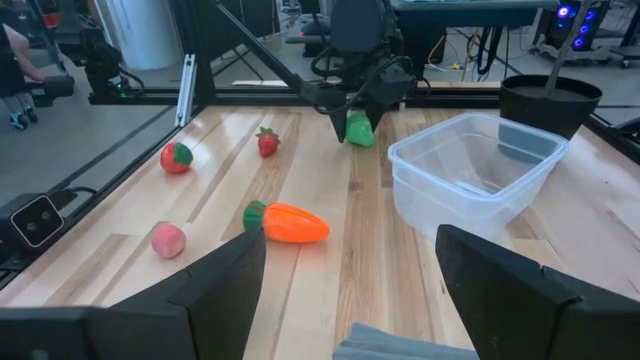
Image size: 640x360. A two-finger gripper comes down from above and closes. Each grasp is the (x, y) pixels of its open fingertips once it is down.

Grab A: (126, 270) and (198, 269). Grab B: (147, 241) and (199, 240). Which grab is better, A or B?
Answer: B

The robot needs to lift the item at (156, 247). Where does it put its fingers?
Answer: [[143, 257], [195, 236]]

